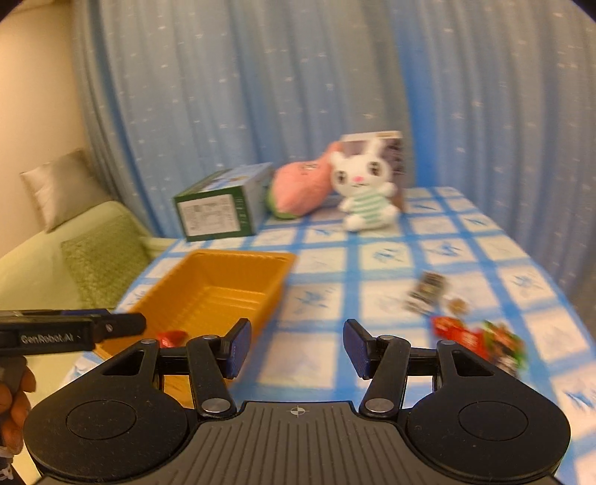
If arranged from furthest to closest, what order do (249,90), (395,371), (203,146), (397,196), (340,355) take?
1. (203,146)
2. (249,90)
3. (397,196)
4. (340,355)
5. (395,371)

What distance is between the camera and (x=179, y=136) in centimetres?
105.4

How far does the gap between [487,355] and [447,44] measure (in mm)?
779

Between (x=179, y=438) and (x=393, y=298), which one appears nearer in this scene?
(x=179, y=438)

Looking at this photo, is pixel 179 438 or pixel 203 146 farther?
pixel 203 146

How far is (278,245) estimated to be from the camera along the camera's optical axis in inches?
23.44

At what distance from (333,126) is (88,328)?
0.878 metres

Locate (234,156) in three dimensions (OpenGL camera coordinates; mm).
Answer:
(-233, 378, -969)

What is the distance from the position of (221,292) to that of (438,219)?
48.0 centimetres

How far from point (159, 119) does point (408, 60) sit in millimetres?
1049

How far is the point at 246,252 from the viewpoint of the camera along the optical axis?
457 millimetres

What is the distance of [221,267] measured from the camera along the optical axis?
0.480 metres

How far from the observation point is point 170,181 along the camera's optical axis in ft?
4.048

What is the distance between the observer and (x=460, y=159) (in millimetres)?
691

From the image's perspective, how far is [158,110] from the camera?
102.5cm

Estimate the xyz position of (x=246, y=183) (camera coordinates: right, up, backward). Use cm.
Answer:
(-11.9, 17.3, -62.5)

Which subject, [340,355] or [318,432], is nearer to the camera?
[318,432]

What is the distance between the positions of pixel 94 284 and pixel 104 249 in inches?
6.69

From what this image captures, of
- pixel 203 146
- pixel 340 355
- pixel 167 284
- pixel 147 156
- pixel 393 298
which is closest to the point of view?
pixel 340 355

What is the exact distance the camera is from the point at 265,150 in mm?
961

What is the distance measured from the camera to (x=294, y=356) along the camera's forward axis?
33.8 cm

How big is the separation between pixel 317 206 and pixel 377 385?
26.06 inches

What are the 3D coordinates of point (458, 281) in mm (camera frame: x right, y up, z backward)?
(253, -35, -386)
